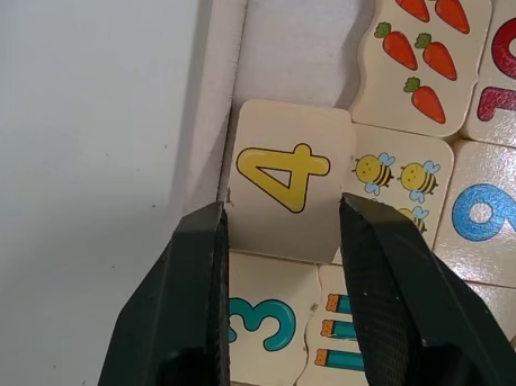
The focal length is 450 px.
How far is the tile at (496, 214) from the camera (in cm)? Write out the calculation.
Real size ≈ 3.5 cm
Edge pixels: (484, 282), (509, 148)
Size in pixels = √((509 - 484)² + (282 - 148)²) = 136 px
Depth = focal length × real size / size in pixels = 450 × 3.5 / 136 = 11.6 cm
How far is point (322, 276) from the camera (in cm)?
11.1
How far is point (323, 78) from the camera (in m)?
0.106
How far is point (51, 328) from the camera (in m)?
0.118
